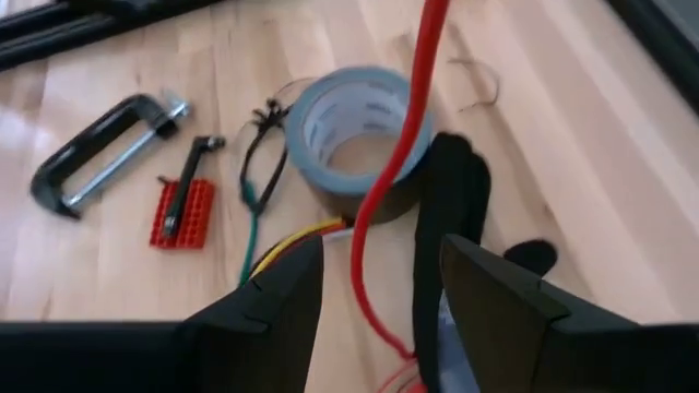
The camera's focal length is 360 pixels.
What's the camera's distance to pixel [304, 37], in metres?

0.394 metres

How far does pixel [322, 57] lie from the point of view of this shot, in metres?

0.378 metres

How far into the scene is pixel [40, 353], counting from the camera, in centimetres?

3.4 centimetres

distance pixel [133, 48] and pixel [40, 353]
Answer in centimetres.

50.3 centimetres

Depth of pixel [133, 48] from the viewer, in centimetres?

43.3 centimetres

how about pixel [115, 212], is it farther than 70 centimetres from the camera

No

